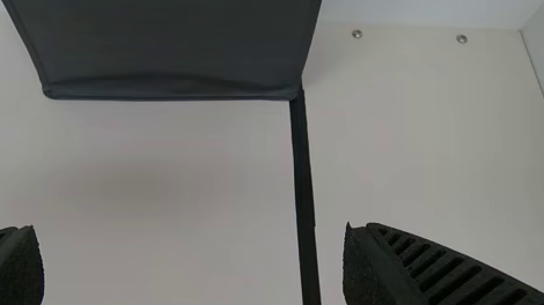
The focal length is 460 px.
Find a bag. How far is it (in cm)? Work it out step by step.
Location: (125, 15)
Endpoints: (10, 15), (316, 15)
Span in the image = 316 − 10 = 306 px
True span ≈ 29.0 cm
Depth = focal length × true span / span in the image = 460 × 29.0 / 306 = 43.6 cm
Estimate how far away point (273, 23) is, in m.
0.434
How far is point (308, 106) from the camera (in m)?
0.537
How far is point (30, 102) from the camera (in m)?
0.523
